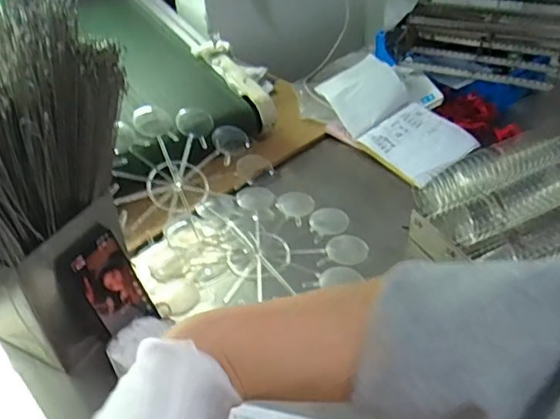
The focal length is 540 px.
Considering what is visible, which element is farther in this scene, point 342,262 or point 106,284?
point 342,262

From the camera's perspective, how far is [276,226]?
2.969ft

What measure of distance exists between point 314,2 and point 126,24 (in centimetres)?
71.6

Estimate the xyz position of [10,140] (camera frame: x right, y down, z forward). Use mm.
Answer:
(-278, -71, 559)

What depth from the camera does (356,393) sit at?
0.885ft

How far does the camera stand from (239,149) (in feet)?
3.336

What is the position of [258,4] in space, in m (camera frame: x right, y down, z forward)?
(-0.056, -0.539, 1.421)

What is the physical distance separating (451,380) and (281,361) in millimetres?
80

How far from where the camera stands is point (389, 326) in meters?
0.261

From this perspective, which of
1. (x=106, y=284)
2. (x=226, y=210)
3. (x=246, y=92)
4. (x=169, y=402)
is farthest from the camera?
(x=246, y=92)

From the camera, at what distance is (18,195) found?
580mm

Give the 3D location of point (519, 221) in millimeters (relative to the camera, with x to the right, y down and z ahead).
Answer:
(384, 19, 869)

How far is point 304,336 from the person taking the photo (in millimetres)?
266

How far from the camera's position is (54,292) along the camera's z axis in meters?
0.673

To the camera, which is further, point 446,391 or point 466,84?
point 466,84

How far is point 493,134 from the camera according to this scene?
3.470 feet

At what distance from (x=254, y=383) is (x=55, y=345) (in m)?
0.498

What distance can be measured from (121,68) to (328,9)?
1194mm

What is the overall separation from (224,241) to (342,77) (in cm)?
47.0

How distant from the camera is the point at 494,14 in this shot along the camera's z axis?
1.128 meters

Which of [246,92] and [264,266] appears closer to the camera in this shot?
[264,266]

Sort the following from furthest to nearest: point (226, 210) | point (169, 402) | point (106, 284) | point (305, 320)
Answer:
point (226, 210)
point (106, 284)
point (305, 320)
point (169, 402)

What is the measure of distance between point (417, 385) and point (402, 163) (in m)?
0.769
